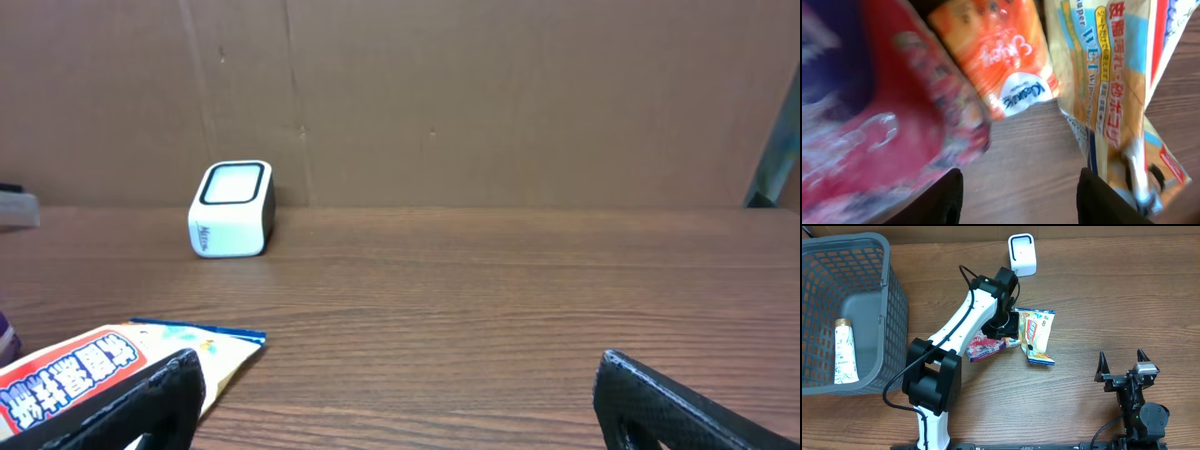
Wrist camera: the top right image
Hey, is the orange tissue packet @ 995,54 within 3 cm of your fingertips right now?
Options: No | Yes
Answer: No
